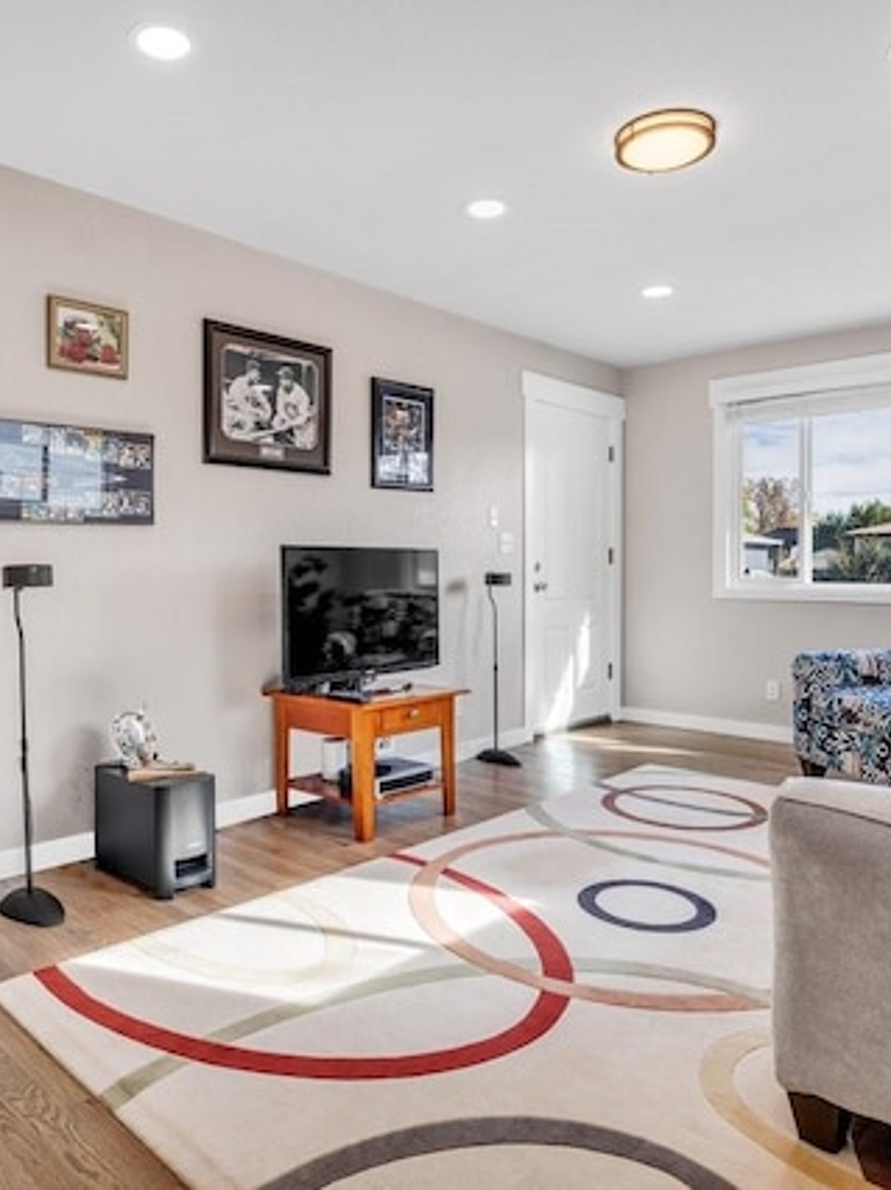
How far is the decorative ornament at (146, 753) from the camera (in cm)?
312.7
